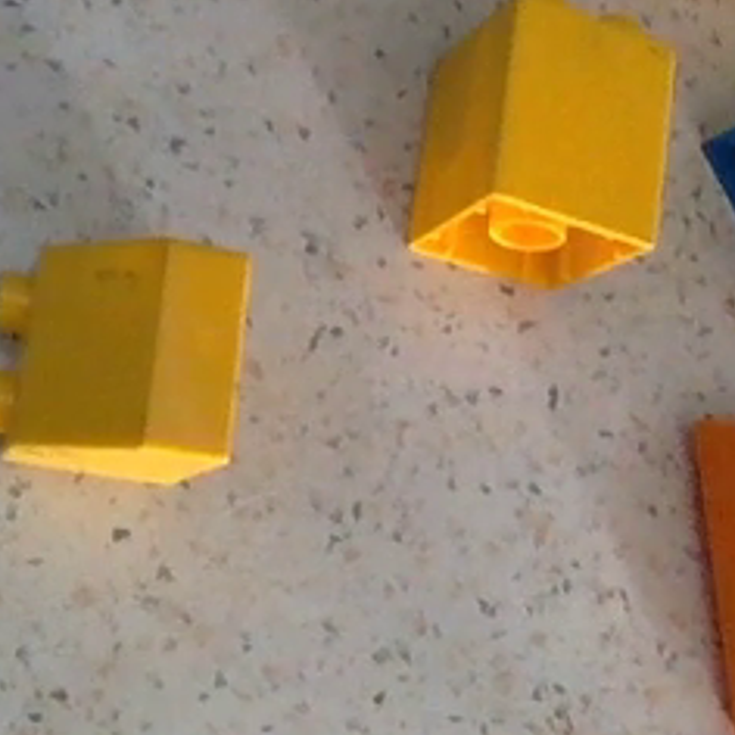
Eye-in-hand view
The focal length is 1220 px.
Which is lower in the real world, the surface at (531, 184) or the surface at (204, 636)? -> The surface at (204, 636)
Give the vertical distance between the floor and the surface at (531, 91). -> 3.2 cm
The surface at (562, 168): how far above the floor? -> 3.2 cm
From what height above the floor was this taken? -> 19.4 cm
